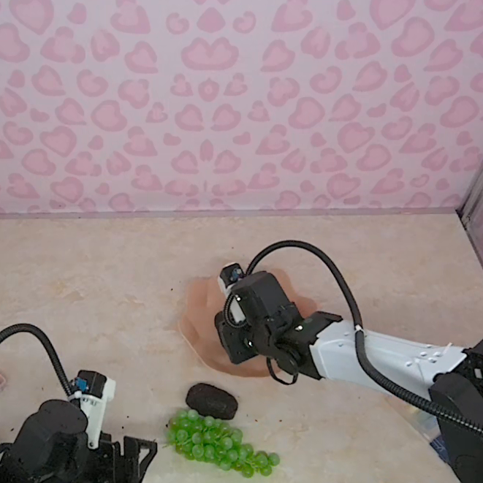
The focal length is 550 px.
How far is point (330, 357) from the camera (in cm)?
64.9
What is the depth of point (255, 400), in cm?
94.7
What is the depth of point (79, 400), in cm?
66.4
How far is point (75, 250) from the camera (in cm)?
118.5
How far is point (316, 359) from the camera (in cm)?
66.6
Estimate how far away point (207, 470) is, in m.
0.865
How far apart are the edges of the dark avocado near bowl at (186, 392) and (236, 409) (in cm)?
8.7
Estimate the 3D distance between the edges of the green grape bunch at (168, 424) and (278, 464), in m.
0.183
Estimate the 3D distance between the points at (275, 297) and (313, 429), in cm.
30.8
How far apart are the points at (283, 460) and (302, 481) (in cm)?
4.3
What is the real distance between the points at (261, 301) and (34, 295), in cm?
54.4
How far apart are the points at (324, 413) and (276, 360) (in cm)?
28.1
